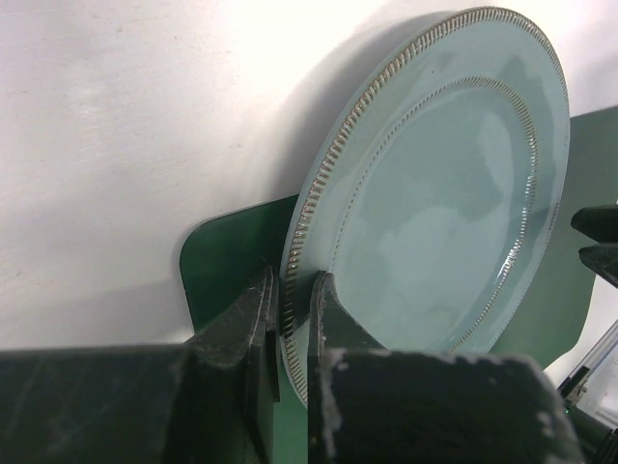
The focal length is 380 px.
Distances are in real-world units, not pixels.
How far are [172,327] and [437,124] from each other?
140 millimetres

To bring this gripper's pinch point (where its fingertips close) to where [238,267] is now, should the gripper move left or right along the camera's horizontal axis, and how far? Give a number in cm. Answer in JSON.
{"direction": "left", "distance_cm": 2.3}

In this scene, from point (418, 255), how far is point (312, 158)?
8.9 cm

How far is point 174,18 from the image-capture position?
0.342 ft

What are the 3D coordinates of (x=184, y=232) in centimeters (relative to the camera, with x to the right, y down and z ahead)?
(-4.2, -0.1, 12.5)

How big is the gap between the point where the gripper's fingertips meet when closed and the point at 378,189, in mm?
50

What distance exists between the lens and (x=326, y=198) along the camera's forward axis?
0.14 meters

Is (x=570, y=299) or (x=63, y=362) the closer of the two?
(x=63, y=362)

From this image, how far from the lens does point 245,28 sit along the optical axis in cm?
11.6

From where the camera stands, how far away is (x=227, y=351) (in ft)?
0.23

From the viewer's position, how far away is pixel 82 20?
3.66 inches

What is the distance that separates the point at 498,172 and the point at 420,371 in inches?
8.59

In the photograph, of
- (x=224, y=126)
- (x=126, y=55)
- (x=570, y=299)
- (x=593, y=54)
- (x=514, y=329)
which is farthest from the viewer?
(x=570, y=299)

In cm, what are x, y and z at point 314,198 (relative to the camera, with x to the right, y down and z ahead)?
(0.0, -1.3, 12.9)

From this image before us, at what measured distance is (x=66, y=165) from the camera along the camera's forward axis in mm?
100

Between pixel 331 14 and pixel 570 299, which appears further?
pixel 570 299

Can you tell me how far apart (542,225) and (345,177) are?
0.643ft

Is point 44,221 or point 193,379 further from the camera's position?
point 44,221

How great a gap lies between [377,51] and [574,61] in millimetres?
173

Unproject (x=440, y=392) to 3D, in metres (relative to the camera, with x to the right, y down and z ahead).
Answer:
(0.011, 0.013, 0.031)

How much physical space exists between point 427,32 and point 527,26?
0.07 metres

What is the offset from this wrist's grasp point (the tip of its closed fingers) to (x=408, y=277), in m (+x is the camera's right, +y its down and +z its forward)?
(0.056, 0.006, 0.053)

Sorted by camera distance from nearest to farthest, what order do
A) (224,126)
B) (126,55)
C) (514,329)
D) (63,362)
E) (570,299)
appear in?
(63,362) → (126,55) → (224,126) → (514,329) → (570,299)

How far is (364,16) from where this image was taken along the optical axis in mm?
138

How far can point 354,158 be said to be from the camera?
139 mm

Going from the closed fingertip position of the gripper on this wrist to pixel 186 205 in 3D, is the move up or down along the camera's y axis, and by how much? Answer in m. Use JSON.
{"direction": "up", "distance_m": 0.026}

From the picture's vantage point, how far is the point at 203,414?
0.04 meters
